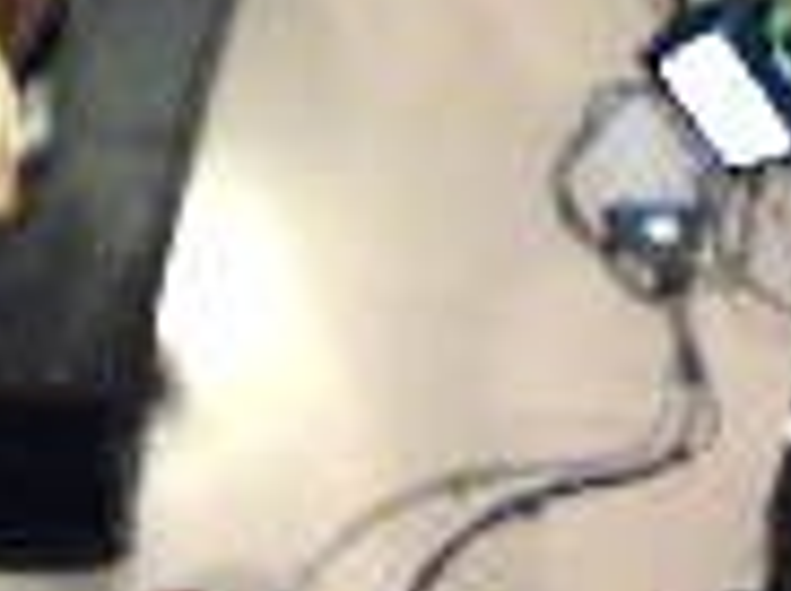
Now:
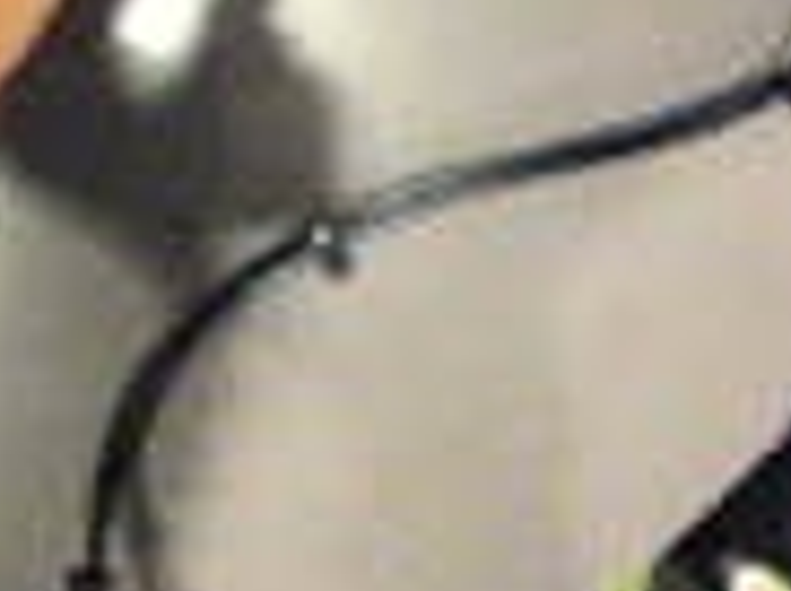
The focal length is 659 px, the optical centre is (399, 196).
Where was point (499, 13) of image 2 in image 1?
[514, 488]
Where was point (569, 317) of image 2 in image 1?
out of view
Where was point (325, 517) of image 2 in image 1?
out of view
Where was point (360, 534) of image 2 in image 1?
out of view
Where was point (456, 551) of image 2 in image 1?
out of view
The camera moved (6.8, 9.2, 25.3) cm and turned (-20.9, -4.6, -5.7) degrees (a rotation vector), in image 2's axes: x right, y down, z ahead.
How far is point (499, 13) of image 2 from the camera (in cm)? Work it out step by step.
In image 1: (514, 488)
Lens distortion: too large to triangulate
Depth ≈ 17.2 cm
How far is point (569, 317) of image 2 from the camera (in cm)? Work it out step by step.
In image 1: out of view, so can't triangulate
Depth ≈ 20.0 cm
